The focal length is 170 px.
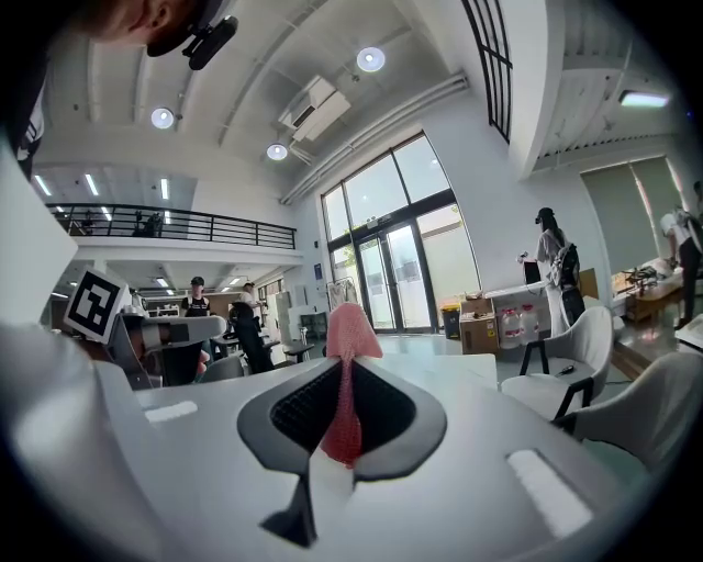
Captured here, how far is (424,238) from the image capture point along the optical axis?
9.947ft

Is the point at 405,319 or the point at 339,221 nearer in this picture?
the point at 405,319

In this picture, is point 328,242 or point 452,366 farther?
point 328,242

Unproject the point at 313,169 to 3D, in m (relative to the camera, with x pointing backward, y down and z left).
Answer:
(-4.020, -2.913, 0.938)

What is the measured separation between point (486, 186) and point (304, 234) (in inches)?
181.02

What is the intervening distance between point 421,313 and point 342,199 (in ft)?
11.73

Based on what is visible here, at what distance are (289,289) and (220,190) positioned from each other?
371.9cm

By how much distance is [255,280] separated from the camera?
22.188 feet

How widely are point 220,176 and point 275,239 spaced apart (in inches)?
99.10

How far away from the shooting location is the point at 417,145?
115.66 inches

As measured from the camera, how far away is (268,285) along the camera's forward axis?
6.53m

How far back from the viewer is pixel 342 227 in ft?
14.50

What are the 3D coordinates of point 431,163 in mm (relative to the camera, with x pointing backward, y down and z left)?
(-2802, -2322, -1683)

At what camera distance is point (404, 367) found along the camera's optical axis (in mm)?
572

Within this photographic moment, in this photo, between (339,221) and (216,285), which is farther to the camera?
(216,285)

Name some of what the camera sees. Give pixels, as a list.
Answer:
- cloth (349,330)

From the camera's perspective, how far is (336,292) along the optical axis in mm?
4055

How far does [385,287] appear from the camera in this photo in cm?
361.1
